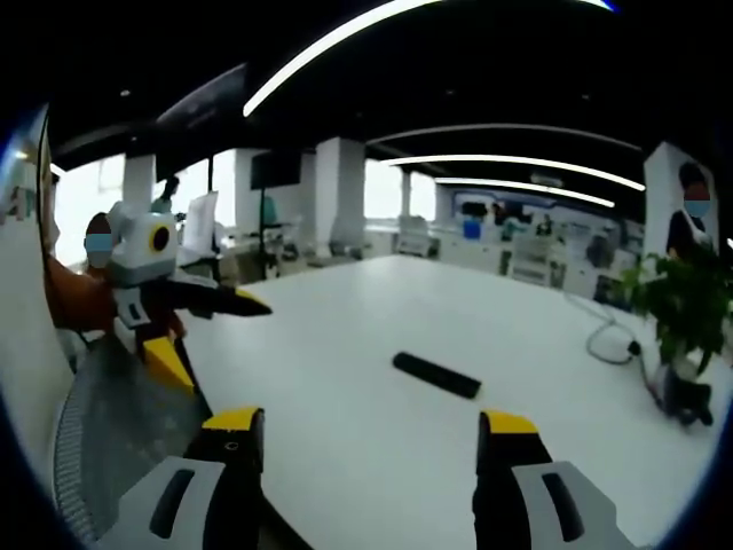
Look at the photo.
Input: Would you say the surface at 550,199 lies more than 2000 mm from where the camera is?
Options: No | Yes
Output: Yes
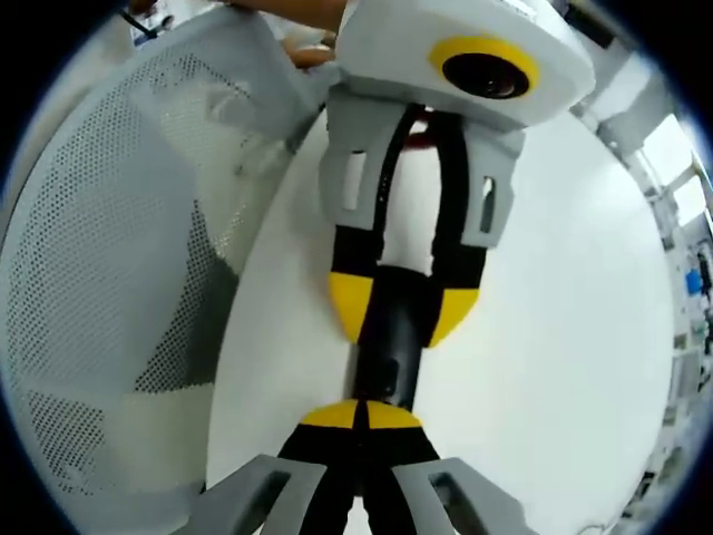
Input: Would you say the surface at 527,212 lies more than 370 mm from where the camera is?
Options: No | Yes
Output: No
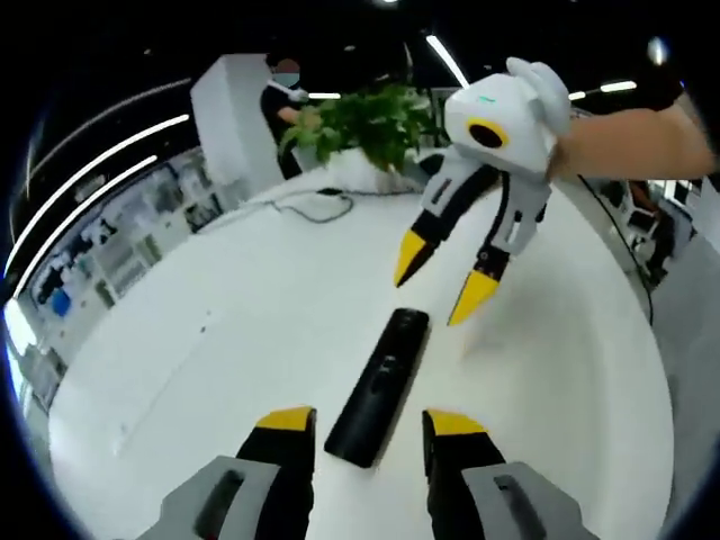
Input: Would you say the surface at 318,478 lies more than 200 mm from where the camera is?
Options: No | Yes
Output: No
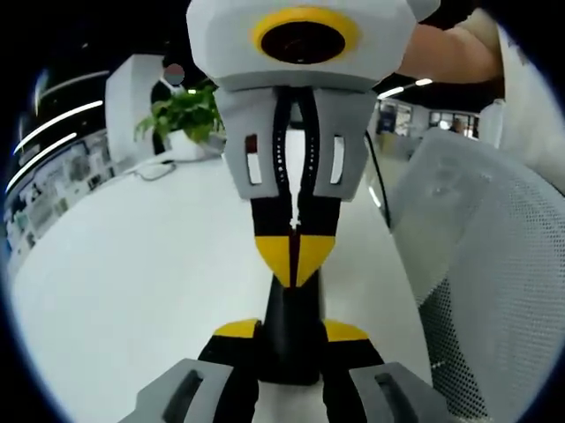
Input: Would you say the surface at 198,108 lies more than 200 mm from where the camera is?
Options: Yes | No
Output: Yes
